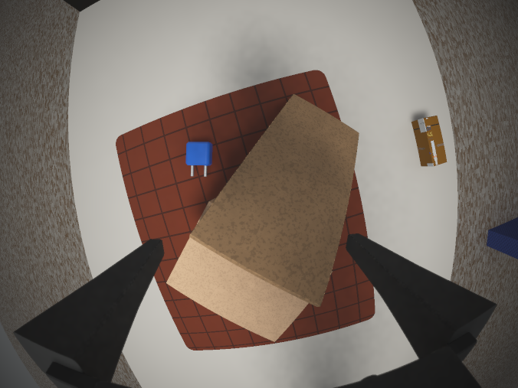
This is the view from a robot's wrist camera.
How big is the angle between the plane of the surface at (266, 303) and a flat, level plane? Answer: 0 deg.
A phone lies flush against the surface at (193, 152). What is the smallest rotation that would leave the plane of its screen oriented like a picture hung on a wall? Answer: 90 deg.
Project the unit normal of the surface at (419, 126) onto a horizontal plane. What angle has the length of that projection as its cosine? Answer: 0 deg.
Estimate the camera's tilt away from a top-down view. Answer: 8 deg.
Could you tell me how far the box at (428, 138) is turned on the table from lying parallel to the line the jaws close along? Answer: 77 deg.
